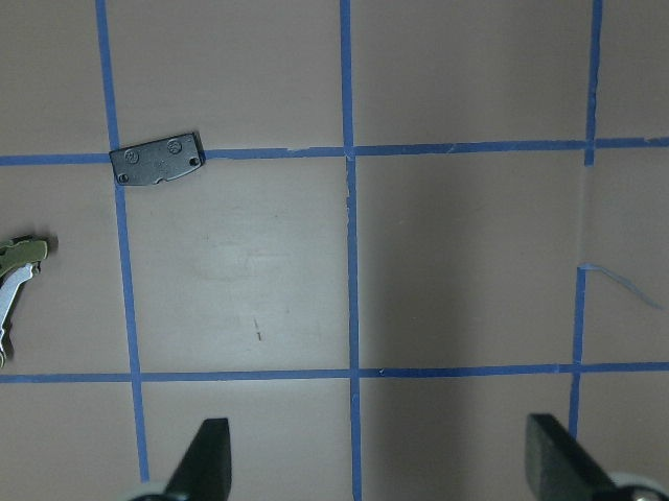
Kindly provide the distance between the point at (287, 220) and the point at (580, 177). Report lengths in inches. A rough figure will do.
12 in
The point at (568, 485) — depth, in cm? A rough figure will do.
12 cm
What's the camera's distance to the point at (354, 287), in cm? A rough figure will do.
52 cm
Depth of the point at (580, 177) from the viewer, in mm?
495 mm
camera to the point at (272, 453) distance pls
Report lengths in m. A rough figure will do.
0.55 m
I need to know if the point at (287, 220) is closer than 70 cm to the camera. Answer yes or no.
yes
